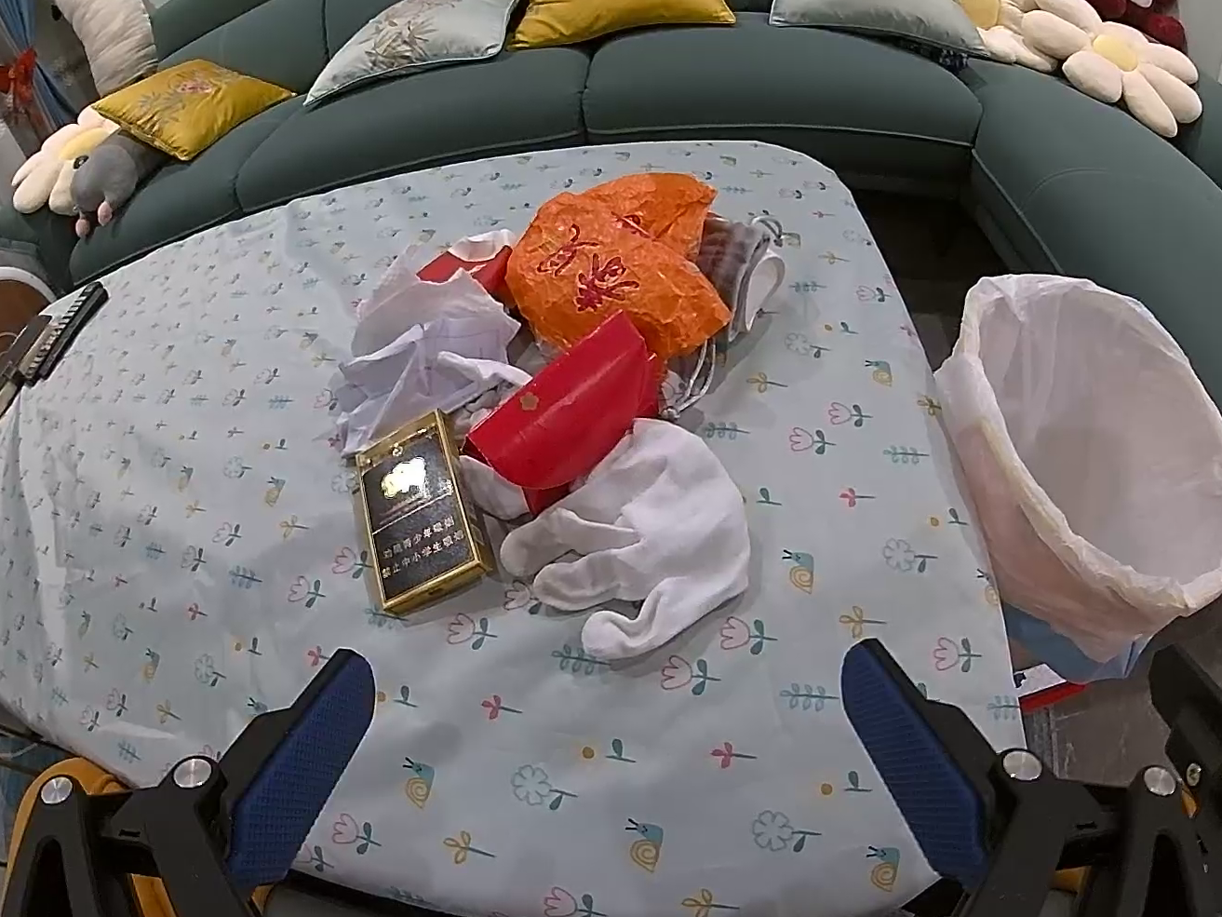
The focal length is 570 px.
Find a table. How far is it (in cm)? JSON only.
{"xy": [137, 528], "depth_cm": 30.3}
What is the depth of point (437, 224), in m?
0.442
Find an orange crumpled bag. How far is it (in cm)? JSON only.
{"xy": [621, 262], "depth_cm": 28.1}
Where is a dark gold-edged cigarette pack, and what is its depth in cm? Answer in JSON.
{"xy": [423, 514], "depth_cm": 26.1}
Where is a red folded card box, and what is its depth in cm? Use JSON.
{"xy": [574, 421], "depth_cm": 23.8}
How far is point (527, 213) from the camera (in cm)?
43.0
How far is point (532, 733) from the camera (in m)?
0.219
